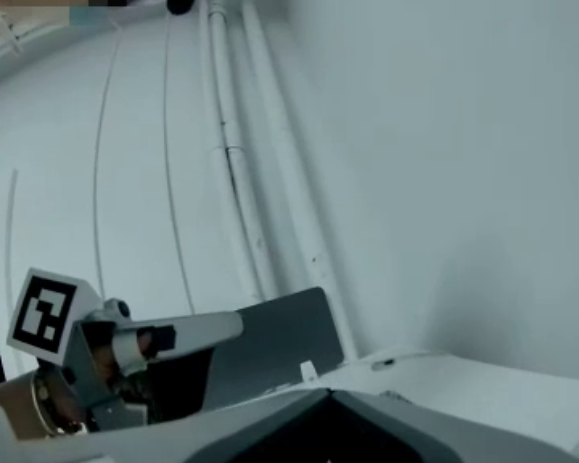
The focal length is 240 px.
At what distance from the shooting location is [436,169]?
1.597 feet

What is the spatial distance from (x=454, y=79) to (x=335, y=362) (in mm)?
753

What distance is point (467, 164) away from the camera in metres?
0.402

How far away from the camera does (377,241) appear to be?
2.568 ft

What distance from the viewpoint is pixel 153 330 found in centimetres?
16.1

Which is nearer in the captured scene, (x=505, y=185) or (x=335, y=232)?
(x=505, y=185)

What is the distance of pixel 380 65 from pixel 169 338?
0.784m

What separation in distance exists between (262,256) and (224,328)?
571 millimetres

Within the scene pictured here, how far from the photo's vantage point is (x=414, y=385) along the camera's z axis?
373 millimetres

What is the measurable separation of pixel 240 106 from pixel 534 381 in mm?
1226

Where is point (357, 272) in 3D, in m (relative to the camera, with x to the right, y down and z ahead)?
(0.236, 0.140, 0.810)

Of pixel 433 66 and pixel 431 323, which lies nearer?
pixel 433 66

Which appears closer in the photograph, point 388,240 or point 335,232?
point 388,240

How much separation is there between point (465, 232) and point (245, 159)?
2.393ft

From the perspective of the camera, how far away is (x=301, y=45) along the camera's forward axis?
44.92 inches

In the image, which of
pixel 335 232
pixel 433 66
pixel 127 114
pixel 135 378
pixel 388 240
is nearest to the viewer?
pixel 135 378

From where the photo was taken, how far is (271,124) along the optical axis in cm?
91.8

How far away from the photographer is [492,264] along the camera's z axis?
0.365 metres

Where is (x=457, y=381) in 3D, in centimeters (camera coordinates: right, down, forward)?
(29.7, 26.6, 31.7)

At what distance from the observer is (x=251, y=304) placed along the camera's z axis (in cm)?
67.6

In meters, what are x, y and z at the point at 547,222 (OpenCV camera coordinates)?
(0.395, -0.032, 0.255)

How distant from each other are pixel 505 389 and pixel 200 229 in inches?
36.00

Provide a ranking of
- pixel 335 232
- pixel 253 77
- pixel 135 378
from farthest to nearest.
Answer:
pixel 253 77 → pixel 335 232 → pixel 135 378
